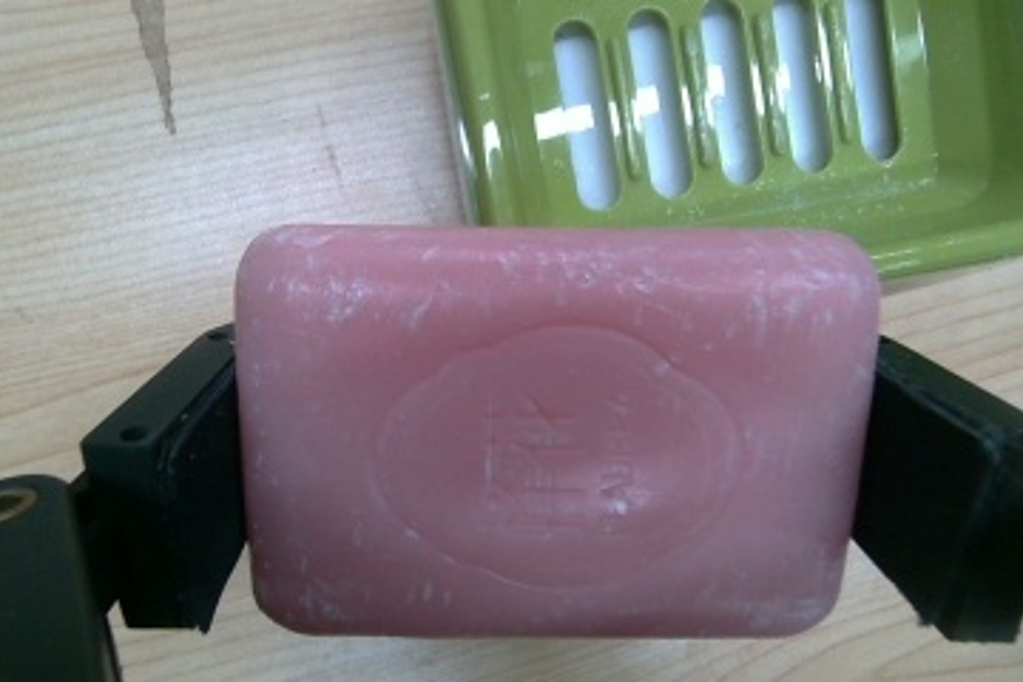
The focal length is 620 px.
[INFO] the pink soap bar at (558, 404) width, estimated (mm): 50
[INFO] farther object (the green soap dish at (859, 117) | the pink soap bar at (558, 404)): green soap dish
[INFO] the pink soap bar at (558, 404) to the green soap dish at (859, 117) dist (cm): 12.8
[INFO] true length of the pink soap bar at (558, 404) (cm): 7.6
